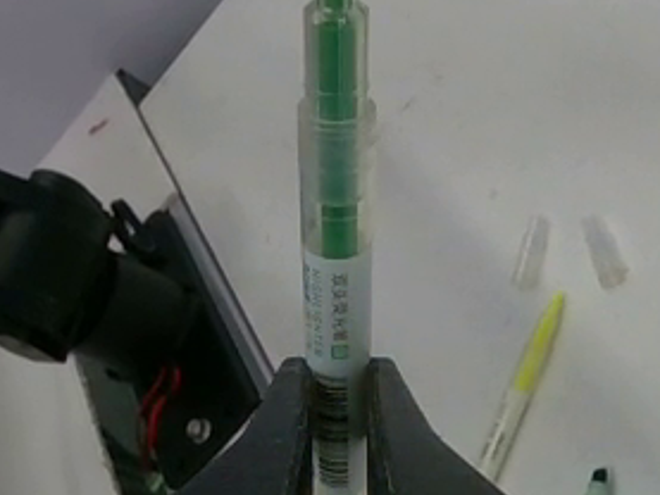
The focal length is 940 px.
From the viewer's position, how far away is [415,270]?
45.7cm

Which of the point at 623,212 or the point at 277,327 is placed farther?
the point at 277,327

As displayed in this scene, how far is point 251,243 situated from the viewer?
1.834 feet

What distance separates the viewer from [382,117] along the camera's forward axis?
0.53m

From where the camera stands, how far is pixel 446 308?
433mm

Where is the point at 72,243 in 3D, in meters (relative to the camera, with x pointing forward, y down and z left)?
(0.471, -0.002, 0.128)

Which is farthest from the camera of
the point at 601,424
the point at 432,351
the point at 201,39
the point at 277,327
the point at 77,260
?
the point at 201,39

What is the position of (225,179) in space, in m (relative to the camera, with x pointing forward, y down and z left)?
(0.608, -0.044, 0.067)

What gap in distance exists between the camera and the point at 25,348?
48.0 cm

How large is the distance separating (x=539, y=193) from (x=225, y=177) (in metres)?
0.25

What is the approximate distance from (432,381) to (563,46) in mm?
175

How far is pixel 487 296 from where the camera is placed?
0.42 meters

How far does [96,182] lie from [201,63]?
121 mm

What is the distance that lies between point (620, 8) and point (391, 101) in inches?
5.41

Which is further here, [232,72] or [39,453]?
[232,72]

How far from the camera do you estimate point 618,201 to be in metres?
0.39

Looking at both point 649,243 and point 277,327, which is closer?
point 649,243

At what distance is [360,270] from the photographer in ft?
0.44

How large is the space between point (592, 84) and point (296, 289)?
0.621 feet

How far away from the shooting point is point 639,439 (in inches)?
13.47

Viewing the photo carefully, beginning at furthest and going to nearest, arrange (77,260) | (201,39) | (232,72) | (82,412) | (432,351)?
(201,39) → (232,72) → (82,412) → (77,260) → (432,351)

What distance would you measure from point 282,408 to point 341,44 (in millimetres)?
48

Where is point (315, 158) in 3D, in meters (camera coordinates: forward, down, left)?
(0.125, -0.012, 0.002)
